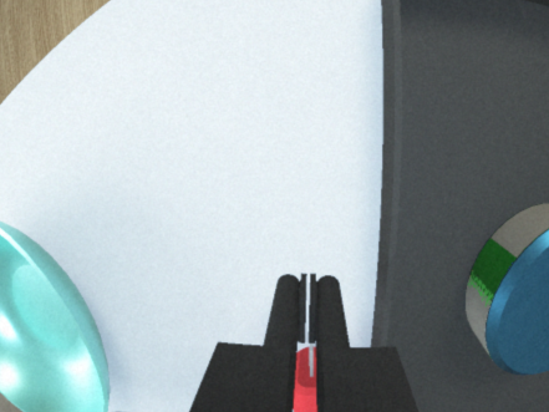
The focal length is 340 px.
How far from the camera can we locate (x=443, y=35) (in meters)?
0.122

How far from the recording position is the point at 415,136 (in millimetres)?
135

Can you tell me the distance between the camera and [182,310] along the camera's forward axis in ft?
0.574

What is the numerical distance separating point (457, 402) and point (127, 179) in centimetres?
23.0

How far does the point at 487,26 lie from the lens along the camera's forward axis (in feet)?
0.385

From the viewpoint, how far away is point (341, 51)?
133 millimetres

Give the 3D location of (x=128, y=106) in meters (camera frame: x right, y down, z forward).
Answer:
(-0.071, -0.047, 0.151)

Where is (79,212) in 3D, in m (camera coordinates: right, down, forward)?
(-0.109, 0.004, 0.169)

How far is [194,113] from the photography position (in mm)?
148

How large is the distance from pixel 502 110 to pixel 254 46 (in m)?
0.115

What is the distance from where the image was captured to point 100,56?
0.147 metres

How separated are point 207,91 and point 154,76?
0.091 feet

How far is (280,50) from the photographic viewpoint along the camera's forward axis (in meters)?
0.136

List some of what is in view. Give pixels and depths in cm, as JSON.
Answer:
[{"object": "can", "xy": [543, 288], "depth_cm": 10.8}, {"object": "bowl", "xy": [23, 321], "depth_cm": 19.6}, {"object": "tray", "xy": [501, 148], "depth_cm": 13.0}]

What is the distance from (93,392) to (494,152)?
26.4 cm
